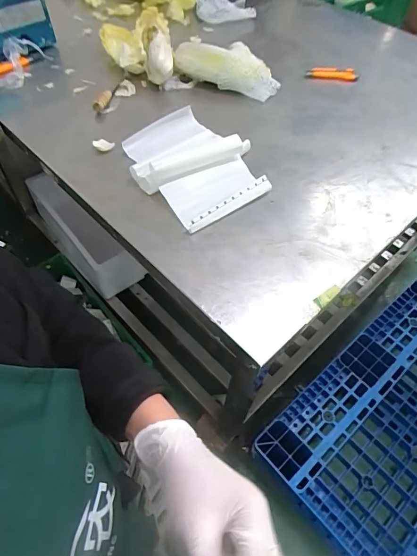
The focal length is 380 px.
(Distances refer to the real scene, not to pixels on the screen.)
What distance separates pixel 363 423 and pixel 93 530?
114.3 cm

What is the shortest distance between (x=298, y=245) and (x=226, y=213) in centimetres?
15.9

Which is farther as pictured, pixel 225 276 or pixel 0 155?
pixel 0 155

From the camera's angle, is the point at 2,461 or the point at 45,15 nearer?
the point at 2,461

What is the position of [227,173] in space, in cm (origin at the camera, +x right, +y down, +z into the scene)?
(4.0, -22.7, 81.5)

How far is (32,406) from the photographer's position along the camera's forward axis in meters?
0.232

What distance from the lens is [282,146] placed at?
909 mm

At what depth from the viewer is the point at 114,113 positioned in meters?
1.044

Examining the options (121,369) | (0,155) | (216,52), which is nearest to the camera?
(121,369)

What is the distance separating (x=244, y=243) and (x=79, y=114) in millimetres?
656

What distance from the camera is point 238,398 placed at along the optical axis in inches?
49.38

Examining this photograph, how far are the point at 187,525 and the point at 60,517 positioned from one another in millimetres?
87

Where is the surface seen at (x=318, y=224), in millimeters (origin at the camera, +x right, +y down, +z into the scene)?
(223, -109, 761)

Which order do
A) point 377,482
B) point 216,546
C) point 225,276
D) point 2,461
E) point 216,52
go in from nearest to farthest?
point 2,461, point 216,546, point 225,276, point 216,52, point 377,482

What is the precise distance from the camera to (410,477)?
1131 millimetres

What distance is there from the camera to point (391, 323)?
4.600ft

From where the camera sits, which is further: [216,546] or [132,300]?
[132,300]

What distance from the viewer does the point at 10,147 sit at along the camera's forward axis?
141.3cm

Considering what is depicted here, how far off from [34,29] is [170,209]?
0.958 meters

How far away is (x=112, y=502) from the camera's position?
0.299 meters

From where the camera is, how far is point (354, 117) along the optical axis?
3.131 ft

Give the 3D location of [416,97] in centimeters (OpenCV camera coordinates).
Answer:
(56.4, -49.0, 102.0)

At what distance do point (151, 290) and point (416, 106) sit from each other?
100.7 cm
